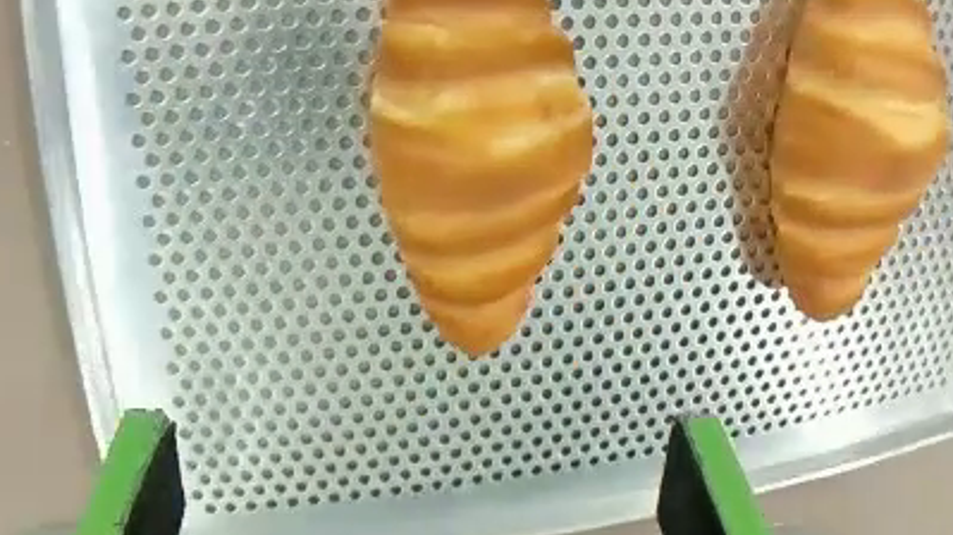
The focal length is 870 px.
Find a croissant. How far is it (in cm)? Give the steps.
Location: (481, 130)
Opposite edges: (368, 153), (584, 91)
Apparent size = √((584 − 368)² + (153 − 91)²) = 225 px
Actual size ≈ 6.8 cm
Distance = focal length × actual size / apparent size = 870 × 6.8 / 225 = 26.3 cm
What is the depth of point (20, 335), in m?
0.29
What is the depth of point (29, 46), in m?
0.25
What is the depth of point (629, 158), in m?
0.30
